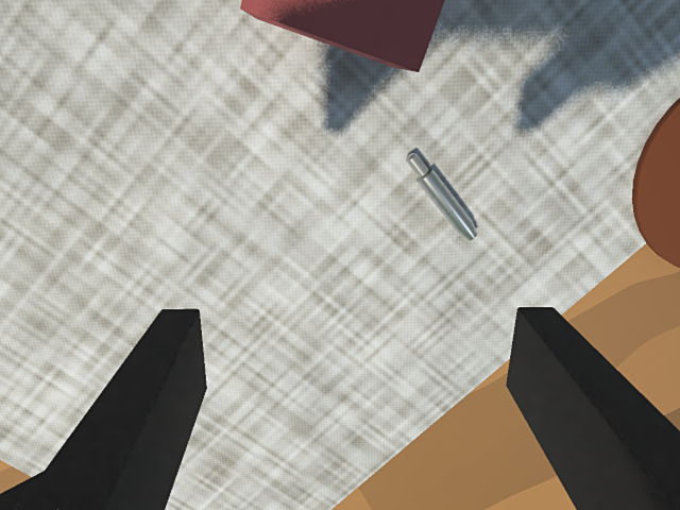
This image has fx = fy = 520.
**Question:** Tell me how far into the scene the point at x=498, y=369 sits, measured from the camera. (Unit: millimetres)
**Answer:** 279

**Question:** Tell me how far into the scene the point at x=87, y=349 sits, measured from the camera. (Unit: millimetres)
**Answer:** 257

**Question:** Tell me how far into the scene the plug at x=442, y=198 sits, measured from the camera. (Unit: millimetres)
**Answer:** 230

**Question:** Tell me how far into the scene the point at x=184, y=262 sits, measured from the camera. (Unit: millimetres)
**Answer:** 243

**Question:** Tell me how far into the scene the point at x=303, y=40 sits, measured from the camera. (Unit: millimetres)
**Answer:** 211

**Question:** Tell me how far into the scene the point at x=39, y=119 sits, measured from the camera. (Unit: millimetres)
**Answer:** 216

